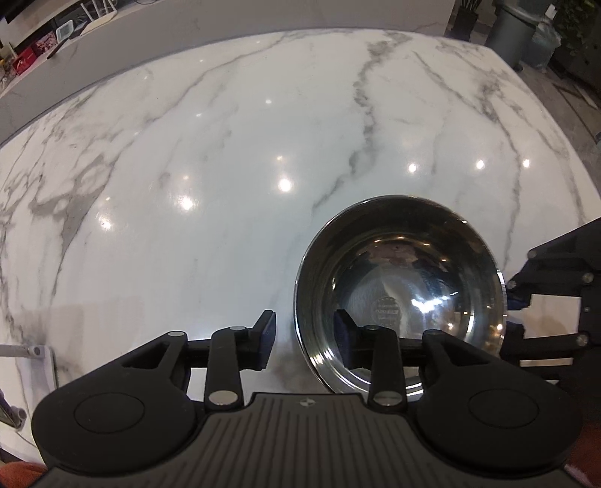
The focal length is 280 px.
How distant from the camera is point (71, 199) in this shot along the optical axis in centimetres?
24.9

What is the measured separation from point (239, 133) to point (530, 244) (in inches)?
13.57

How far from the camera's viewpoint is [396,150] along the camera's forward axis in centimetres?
27.3

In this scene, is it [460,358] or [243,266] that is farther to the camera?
[243,266]

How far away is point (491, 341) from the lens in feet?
0.447

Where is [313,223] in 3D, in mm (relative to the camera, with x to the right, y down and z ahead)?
(6, -23, 241)

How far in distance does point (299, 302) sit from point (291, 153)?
0.569ft

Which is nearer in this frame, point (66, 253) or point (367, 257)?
point (367, 257)

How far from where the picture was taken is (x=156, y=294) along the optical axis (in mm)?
215

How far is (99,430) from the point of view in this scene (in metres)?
0.037

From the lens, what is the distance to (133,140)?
0.277 meters

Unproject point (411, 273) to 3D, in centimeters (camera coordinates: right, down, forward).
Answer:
(7.3, 1.6, 18.5)

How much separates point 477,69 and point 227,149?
0.463 metres

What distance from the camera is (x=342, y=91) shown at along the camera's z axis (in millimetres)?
305

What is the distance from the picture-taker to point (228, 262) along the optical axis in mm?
227

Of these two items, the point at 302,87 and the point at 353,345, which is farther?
the point at 302,87

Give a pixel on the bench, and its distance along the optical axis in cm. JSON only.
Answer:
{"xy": [225, 169], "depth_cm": 26.0}

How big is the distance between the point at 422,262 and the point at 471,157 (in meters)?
0.189
